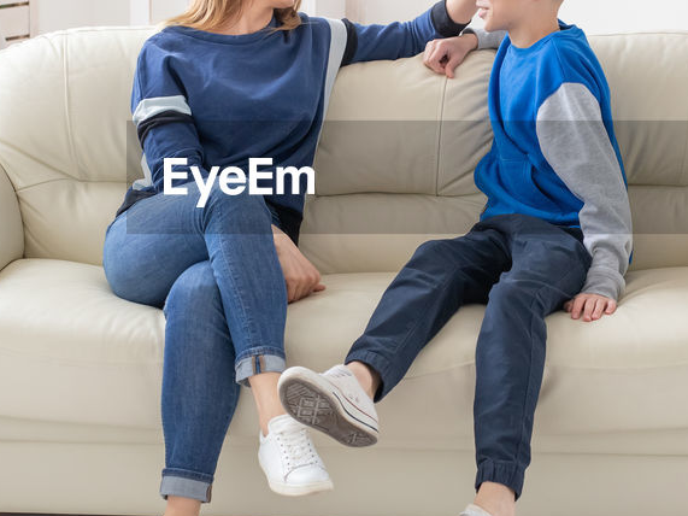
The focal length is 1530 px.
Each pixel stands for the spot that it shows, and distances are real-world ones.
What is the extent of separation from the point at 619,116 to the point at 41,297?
1.03 meters

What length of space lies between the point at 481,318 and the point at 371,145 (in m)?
0.50

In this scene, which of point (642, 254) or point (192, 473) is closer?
point (192, 473)

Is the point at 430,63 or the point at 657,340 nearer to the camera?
the point at 657,340

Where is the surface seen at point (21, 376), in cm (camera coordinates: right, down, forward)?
(-48, 18, 229)

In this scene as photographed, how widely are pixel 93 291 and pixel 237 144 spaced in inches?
13.3

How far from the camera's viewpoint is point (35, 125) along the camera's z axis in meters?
2.69

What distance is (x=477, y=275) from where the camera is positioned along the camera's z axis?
237 centimetres

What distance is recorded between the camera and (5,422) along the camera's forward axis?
2.34m

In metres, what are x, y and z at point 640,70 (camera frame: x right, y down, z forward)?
(0.52, -0.33, 2.66)

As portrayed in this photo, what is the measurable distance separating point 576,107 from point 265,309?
59 cm

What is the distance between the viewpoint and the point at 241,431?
2.26 m

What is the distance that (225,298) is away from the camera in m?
2.22

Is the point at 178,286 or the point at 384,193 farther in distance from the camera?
the point at 384,193

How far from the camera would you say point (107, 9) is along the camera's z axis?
186 inches

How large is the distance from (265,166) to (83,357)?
0.48 m

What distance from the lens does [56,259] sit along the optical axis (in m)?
2.69

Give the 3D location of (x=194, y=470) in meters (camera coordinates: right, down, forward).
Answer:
(-0.21, 0.30, 2.18)

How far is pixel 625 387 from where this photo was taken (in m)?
2.22

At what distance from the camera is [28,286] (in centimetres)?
244

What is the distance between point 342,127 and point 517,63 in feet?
1.13
